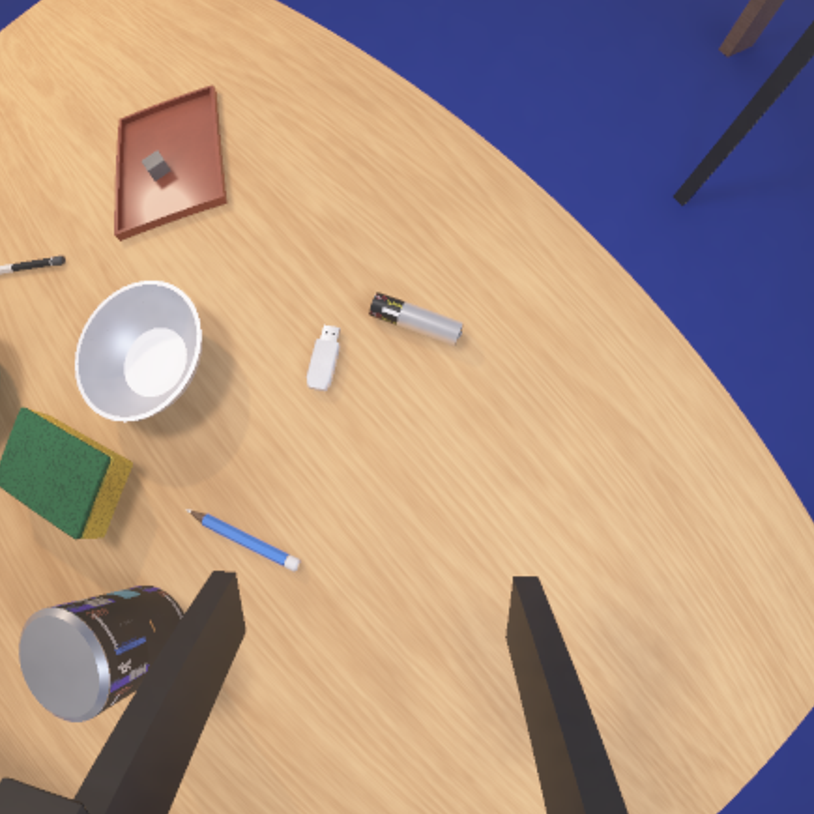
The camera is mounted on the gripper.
From this vantage point, how far off is the bowl at (139, 350)? around 0.358 m
How much reach is still needed along the approach axis to get level with the block at (156, 165)? around 0.303 m
distance left right from fingers to the bowl at (139, 350)? 0.200 m to the left
How far away along the pointing direction is the pencil at (246, 539) from the gripper fingertips? around 0.187 m
How much more must the gripper move forward for its fingers to be level with the can at (94, 650)? around 0.061 m
my fingertips and the USB stick at (324, 360): how far apart? around 0.247 m
What's the approach distance from the fingertips to the sponge at (62, 474)? around 0.174 m
Tell me the along-axis distance from the gripper's tips to the battery at (416, 319). around 0.244 m
